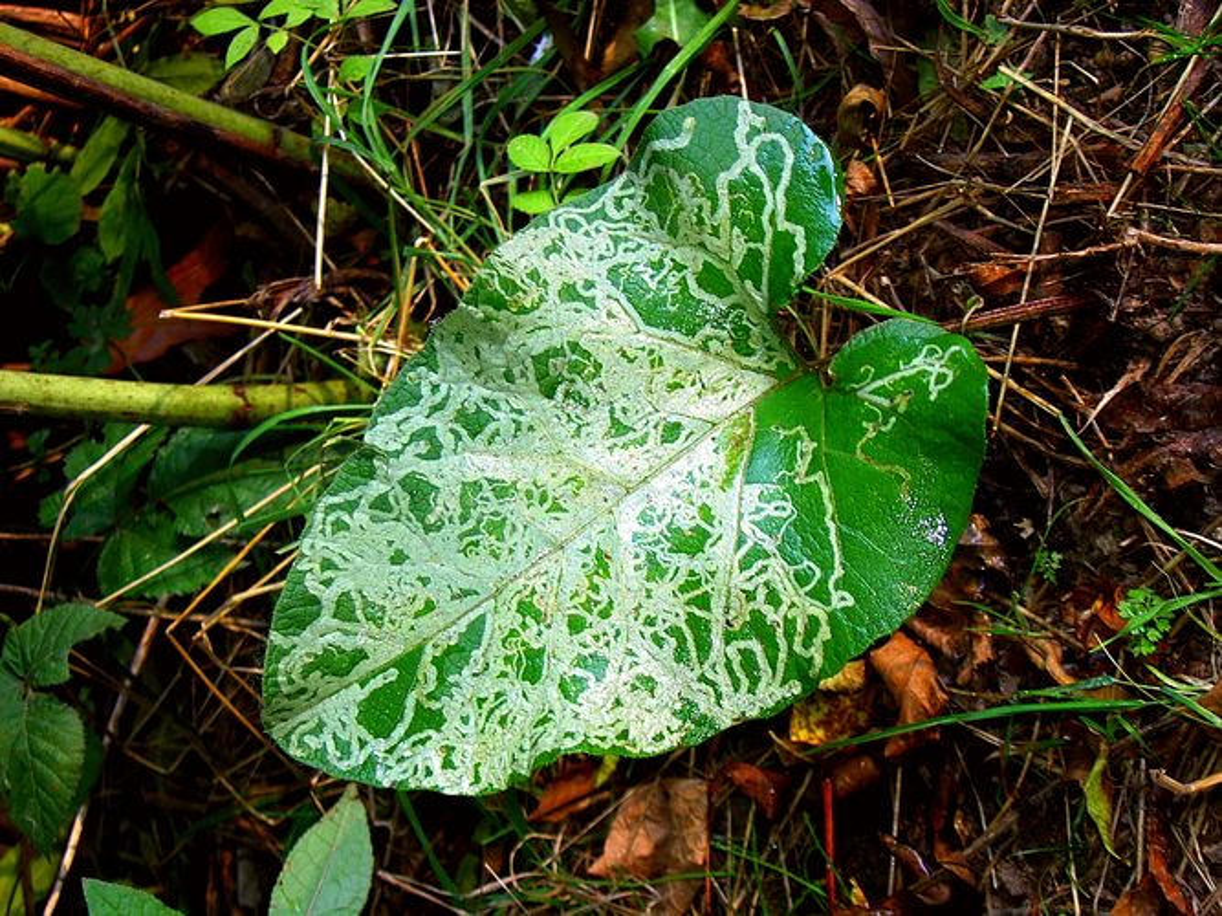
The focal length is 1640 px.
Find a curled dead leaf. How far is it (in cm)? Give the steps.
Pixel: (909, 687)
Edge pixels: (902, 632), (916, 744)
Apparent size = √((916 − 902)² + (744 − 632)²) = 113 px
Physical size ≈ 2.8 cm
Depth = focal length × physical size ÷ apparent size = 1640 × 2.8 ÷ 113 = 40.6 cm
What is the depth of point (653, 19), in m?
0.44
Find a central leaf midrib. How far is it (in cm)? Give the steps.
Pixel: (550, 550)
Edge pixels: (290, 726), (803, 370)
Apparent size = √((803 − 290)² + (726 − 370)²) = 624 px
Physical size ≈ 13.9 cm
Depth = focal length × physical size ÷ apparent size = 1640 × 13.9 ÷ 624 = 36.5 cm
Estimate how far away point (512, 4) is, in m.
0.46
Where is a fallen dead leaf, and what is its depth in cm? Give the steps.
Pixel: (187, 292)
Edge pixels: (112, 372), (226, 235)
Apparent size = √((226 − 112)² + (372 − 235)²) = 178 px
Physical size ≈ 5.5 cm
Depth = focal length × physical size ÷ apparent size = 1640 × 5.5 ÷ 178 = 50.7 cm
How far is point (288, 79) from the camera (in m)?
0.48
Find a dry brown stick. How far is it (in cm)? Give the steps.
Pixel: (1017, 314)
Edge pixels: (944, 327), (1089, 299)
Apparent size = √((1089 − 944)² + (327 − 299)²) = 148 px
Physical size ≈ 3.6 cm
Depth = focal length × physical size ÷ apparent size = 1640 × 3.6 ÷ 148 = 39.9 cm
